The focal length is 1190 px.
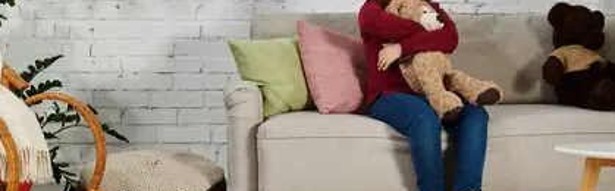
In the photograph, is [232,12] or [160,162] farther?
[232,12]

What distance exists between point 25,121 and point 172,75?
1907 millimetres

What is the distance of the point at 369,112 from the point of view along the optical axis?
12.9ft

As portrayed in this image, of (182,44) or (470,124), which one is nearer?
(470,124)

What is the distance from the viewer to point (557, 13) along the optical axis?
4.25m

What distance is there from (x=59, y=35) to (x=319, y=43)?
5.23 ft

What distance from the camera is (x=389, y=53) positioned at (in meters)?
3.85

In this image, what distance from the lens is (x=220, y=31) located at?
5.23m

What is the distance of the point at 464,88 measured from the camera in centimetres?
384

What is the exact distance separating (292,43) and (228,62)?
111 centimetres

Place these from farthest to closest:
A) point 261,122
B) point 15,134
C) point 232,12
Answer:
point 232,12 → point 261,122 → point 15,134

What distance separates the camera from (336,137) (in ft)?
12.3

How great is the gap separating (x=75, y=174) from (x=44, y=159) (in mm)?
1785

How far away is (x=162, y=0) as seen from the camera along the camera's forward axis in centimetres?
522

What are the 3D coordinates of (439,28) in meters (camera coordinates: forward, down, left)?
(3.91, -0.22, -0.44)

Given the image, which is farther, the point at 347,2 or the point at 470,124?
the point at 347,2

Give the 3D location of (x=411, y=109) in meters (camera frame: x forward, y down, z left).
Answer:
(3.67, 0.04, -0.32)

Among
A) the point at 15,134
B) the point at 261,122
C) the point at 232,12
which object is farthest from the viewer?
the point at 232,12

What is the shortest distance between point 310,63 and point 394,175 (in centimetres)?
53

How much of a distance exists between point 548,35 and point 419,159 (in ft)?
3.49

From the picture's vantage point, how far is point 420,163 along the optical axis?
3598 mm

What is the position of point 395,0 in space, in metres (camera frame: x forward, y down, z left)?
(3.94, -0.31, -0.29)

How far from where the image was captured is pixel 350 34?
4304 millimetres
